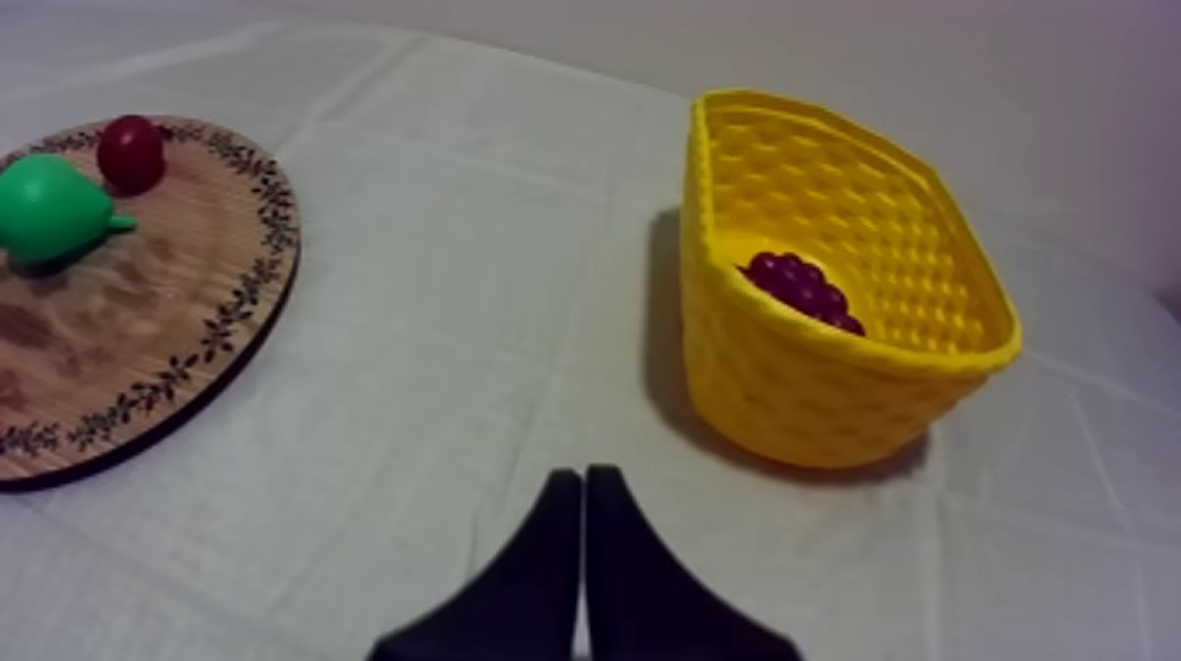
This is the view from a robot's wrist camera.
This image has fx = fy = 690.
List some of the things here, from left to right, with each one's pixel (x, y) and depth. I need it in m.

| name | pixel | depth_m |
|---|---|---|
| green toy vegetable | [50, 211] | 0.277 |
| round wooden board | [97, 354] | 0.270 |
| red ball | [130, 148] | 0.337 |
| yellow basket | [765, 171] | 0.432 |
| purple grape bunch | [796, 283] | 0.352 |

